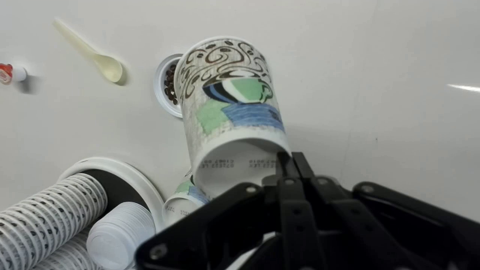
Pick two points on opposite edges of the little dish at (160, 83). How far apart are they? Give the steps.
Actual span ≈ 8.2 cm
Opposite edges: (167, 112), (168, 56)
Apparent span = √((168 - 167)² + (112 - 56)²) = 56 px
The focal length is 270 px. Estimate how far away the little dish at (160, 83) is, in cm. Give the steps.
Depth = focal length × actual span / apparent span = 270 × 8.2 / 56 = 39.5 cm
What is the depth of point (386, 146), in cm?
37.4
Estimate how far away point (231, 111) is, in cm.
16.3
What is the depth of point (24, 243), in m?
0.351
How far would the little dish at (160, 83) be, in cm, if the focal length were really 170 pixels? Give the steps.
Depth = focal length × actual span / apparent span = 170 × 8.2 / 56 = 24.9 cm
